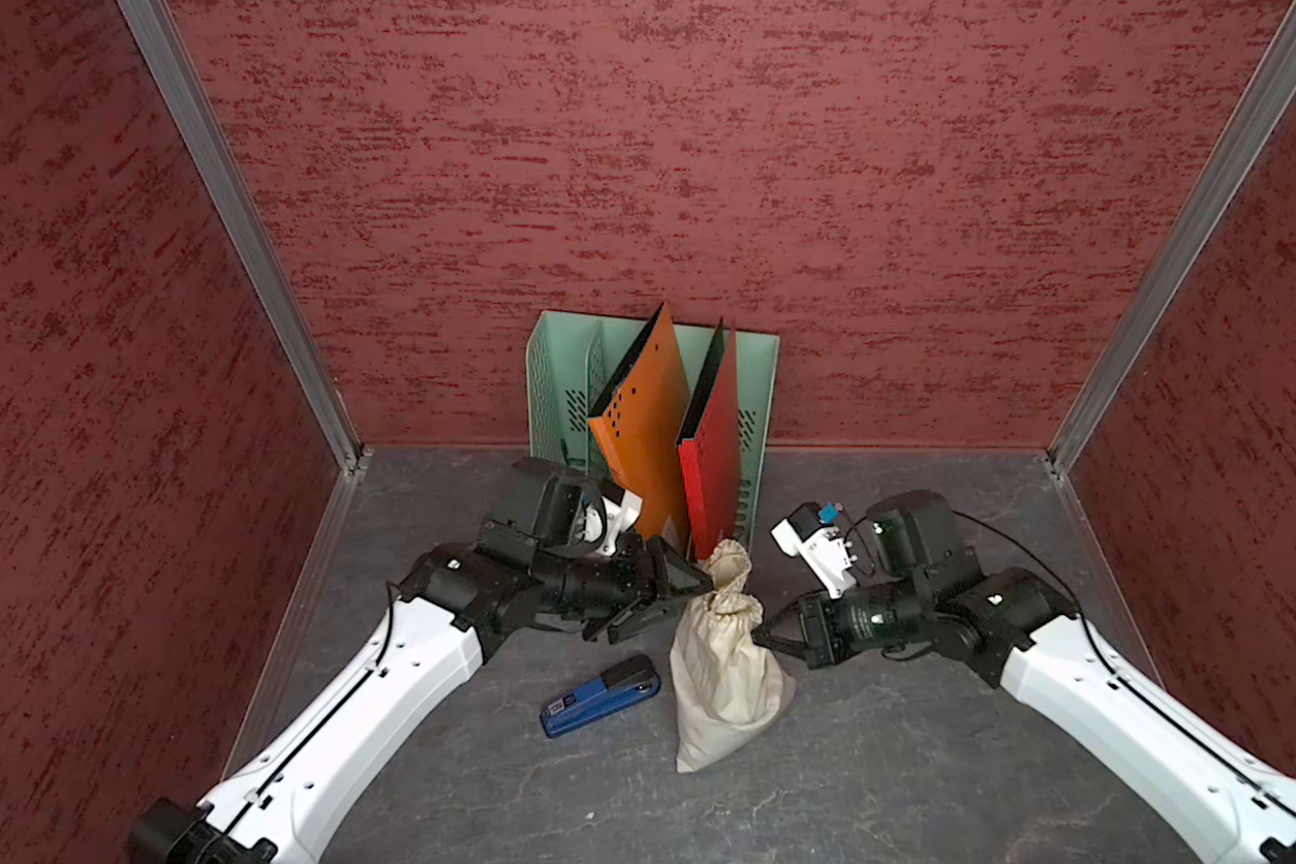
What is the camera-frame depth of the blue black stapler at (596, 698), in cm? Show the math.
Opposite edges: (540, 726), (653, 670)
Actual size ≈ 15.4 cm
Size in the image = √((653 − 540)² + (726 − 670)²) = 126 px
Focal length ≈ 750 px
Distance = focal length × actual size ÷ size in the image = 750 × 15.4 ÷ 126 = 91.7 cm
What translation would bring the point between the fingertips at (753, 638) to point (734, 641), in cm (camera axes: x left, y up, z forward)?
2.0, -0.1, -1.0
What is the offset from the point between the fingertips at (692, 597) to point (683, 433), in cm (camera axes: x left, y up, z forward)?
0.8, 17.1, 9.1
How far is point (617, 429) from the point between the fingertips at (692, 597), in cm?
23.9
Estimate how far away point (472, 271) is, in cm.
100.9
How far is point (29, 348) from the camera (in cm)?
65.0
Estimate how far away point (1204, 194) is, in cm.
90.8
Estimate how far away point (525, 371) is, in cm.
99.0
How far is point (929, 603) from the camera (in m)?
0.592
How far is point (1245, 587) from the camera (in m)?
0.884
